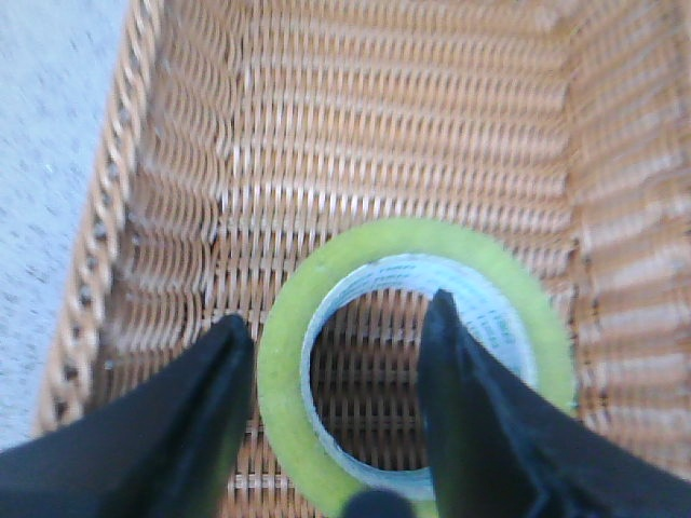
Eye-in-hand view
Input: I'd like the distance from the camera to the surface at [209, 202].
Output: 24.4 cm
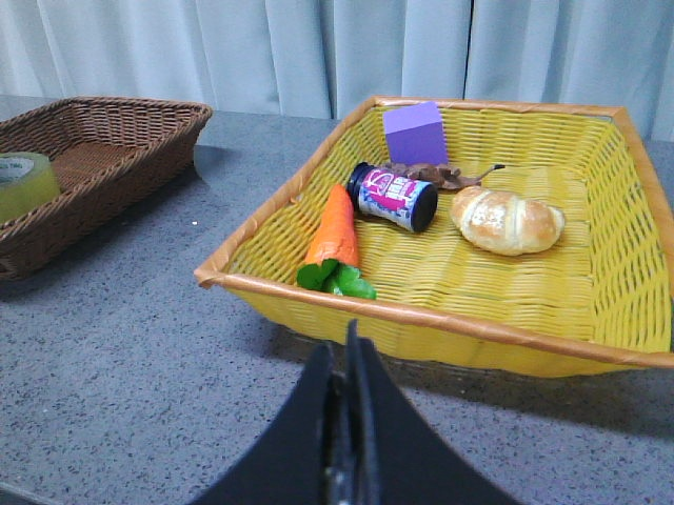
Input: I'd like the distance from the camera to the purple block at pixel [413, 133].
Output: 53.5 cm
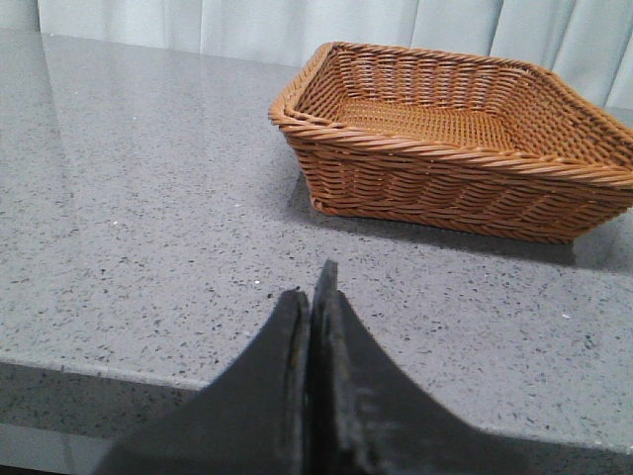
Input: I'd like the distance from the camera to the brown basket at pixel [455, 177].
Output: 27.3 cm
